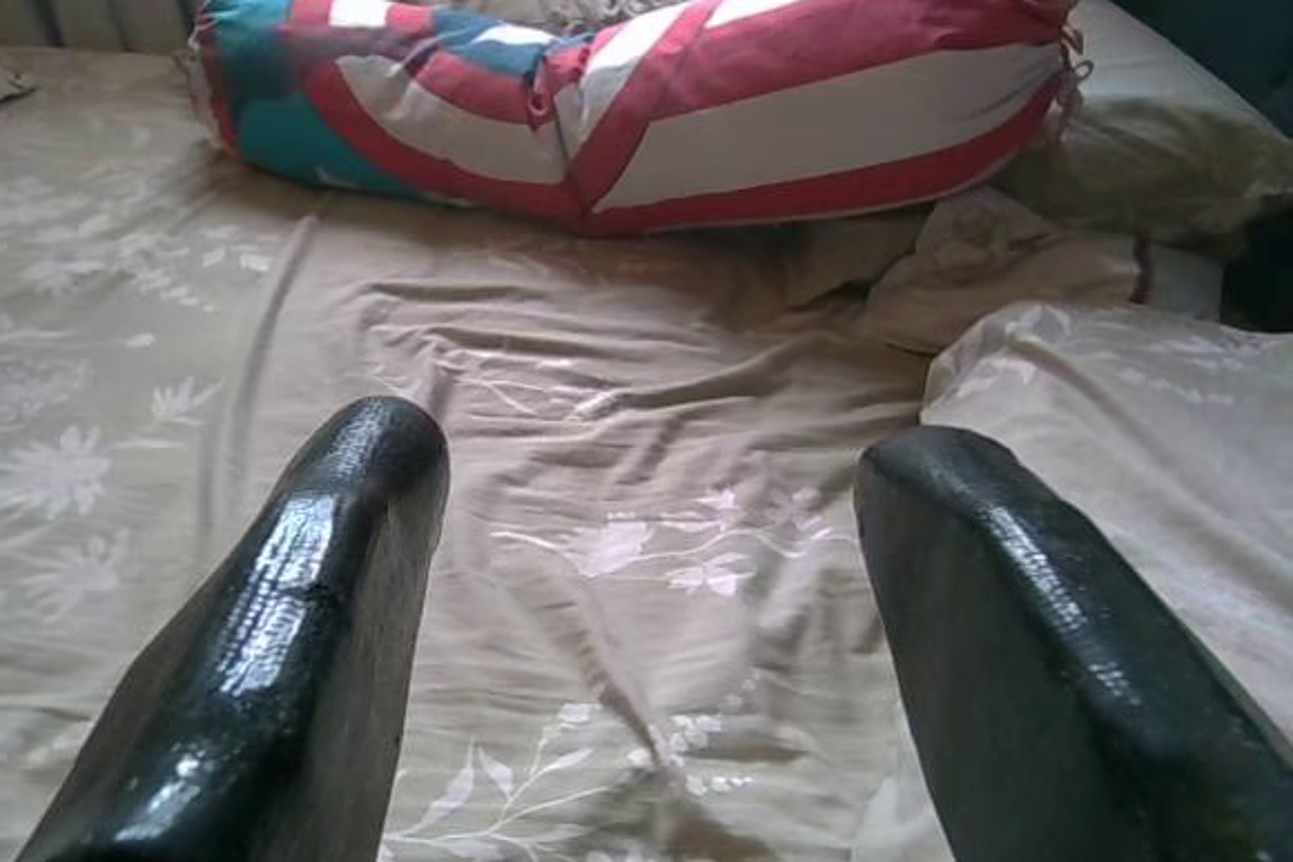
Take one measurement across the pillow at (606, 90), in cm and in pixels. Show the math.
Actual span ≈ 82.4 cm
Endpoints: (218, 125), (1064, 50)
Span in pixels = √((1064 − 218)² + (125 − 50)²) = 849 px
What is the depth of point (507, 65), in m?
0.88
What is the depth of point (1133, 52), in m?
0.84
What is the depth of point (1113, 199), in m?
0.78
